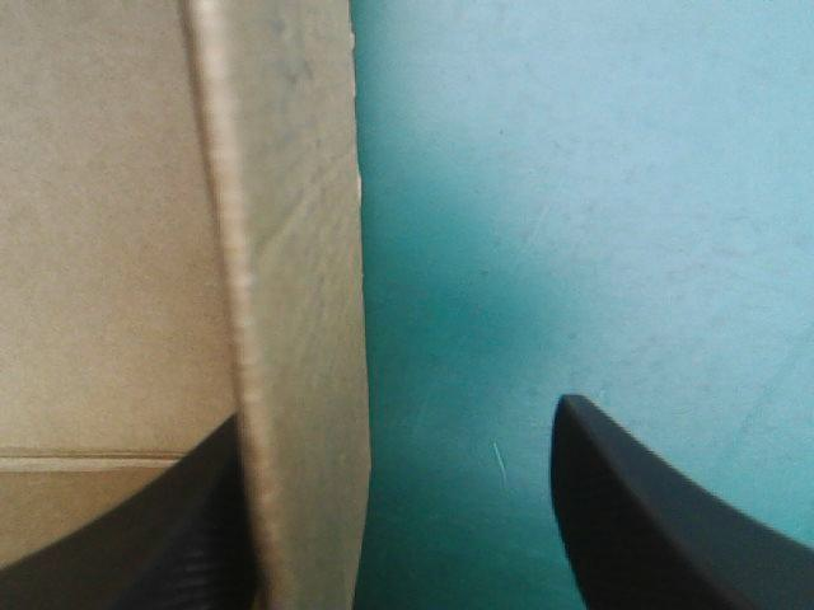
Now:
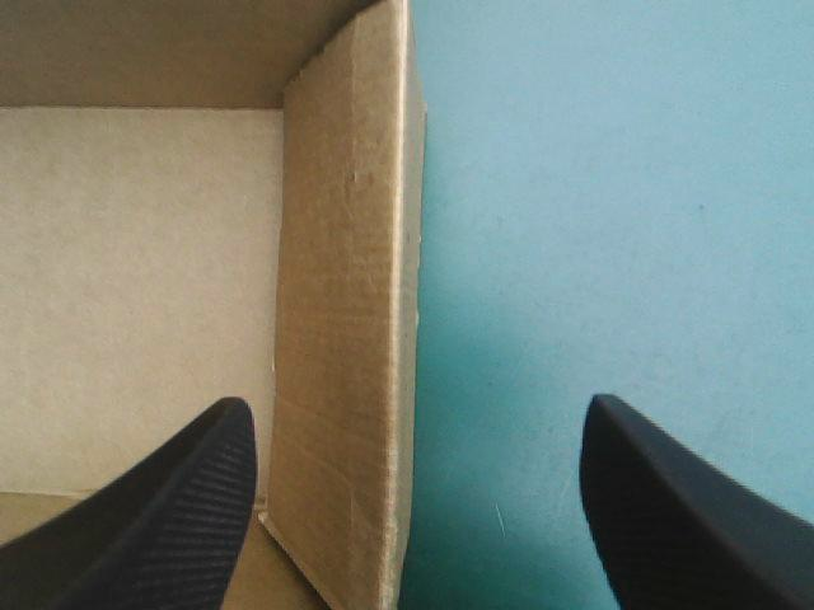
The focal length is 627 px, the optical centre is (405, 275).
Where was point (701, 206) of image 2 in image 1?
out of view
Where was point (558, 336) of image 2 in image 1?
[587, 202]
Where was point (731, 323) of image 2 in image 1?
out of view
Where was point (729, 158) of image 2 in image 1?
out of view
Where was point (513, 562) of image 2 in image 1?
[517, 514]
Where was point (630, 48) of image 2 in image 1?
out of view
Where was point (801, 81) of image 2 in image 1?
out of view
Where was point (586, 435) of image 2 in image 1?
on the gripper
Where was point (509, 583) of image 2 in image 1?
[512, 541]
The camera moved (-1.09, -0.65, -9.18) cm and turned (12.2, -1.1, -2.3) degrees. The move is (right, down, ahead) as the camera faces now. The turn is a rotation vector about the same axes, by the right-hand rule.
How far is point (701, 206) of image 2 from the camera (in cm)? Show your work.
Same point in image 1: out of view, so can't triangulate
Depth by eye ~ 27.0 cm
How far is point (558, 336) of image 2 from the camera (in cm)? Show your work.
Same point in image 1: (587, 202)
Lens distortion: small
With the camera's turn undone = (587, 202) rotated by (-12.2, 1.1, 2.3) degrees = (600, 344)
Disparity in x = 600 - 558 = 42 px
Pixels from centre = 600 - 405 = 195 px
Depth = (focal length * move right - pixels from centre * move ahead) / disparity = (627 * (-1.09) - 195 * (-9.18)) / 42 = (-683.43 - (-1790.1)) / 42 = 1106.67 / 42 = 26.3 cm
